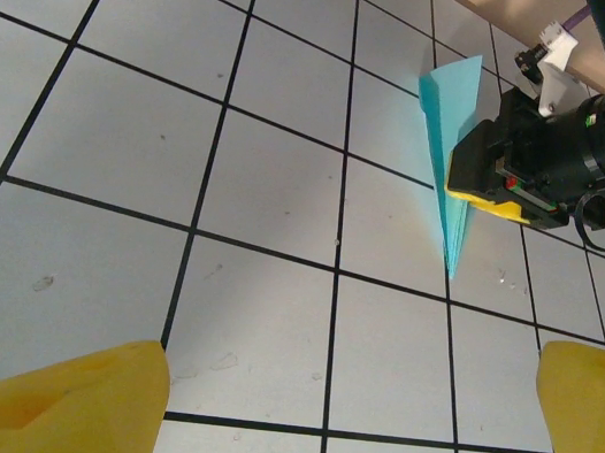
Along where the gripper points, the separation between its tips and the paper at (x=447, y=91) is 0.351 metres.
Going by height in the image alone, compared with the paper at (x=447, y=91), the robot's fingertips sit lower.
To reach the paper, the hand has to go right.
